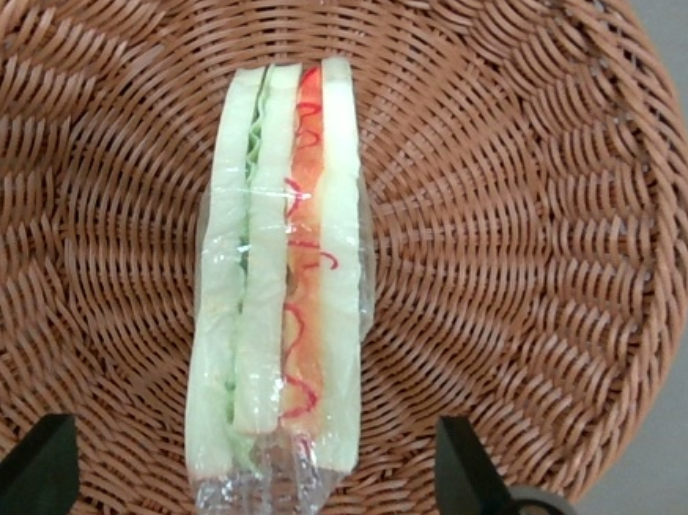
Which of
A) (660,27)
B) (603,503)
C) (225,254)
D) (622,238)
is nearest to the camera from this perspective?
(225,254)

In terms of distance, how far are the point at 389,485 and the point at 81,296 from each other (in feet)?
0.542

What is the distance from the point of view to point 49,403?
0.258 meters

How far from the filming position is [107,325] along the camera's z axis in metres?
0.275

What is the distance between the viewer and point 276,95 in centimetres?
22.1

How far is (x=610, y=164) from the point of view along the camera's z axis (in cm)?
23.7

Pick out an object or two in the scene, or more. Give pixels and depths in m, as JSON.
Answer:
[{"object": "reddish-brown wicker basket", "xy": [36, 159], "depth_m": 0.247}, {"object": "sandwich", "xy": [279, 301], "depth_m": 0.181}]

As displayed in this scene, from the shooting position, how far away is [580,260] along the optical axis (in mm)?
263

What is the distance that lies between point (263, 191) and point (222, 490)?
0.091 meters

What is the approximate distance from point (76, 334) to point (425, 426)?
6.60 inches

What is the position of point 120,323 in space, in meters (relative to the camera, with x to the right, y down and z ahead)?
(-0.102, 0.030, 0.274)

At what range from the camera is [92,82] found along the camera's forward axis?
0.245 m

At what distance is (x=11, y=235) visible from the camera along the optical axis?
0.246 meters

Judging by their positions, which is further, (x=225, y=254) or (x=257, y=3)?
(x=257, y=3)

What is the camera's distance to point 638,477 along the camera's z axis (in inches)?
12.66

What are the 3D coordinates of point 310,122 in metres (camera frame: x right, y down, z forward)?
(-0.012, -0.048, 0.212)

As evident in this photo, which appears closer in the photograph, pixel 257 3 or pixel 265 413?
pixel 265 413

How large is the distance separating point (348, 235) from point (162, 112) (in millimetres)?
112
